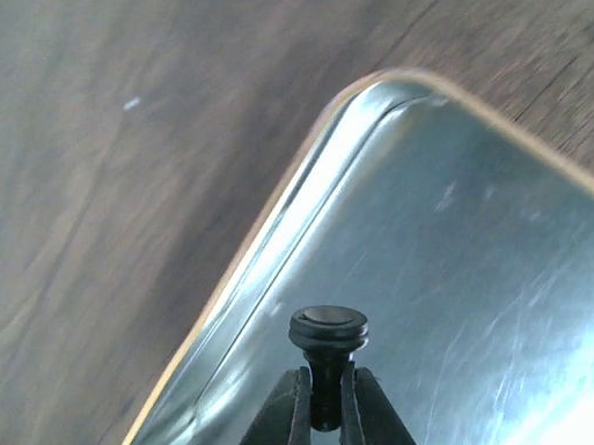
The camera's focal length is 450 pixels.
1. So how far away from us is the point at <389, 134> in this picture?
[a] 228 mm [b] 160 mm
b
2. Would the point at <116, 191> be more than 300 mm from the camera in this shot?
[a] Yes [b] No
b
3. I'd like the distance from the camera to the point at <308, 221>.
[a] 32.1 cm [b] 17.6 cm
b
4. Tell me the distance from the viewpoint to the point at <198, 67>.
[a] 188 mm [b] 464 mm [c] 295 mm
a
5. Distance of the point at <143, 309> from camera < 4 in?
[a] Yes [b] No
b
